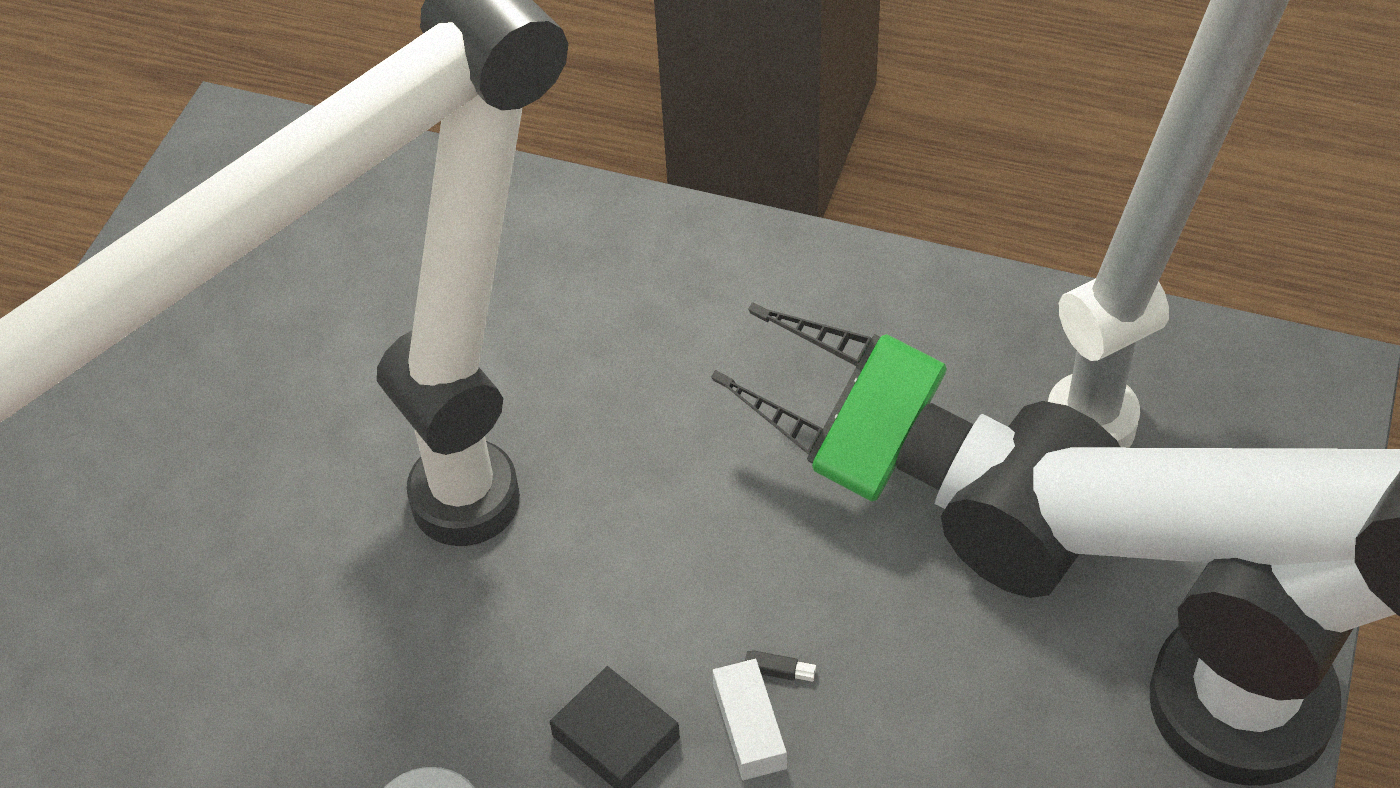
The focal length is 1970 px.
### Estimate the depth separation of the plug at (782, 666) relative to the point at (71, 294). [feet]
1.0 feet.

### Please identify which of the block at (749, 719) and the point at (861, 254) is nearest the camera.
The block at (749, 719).

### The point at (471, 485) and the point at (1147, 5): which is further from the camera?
The point at (1147, 5).

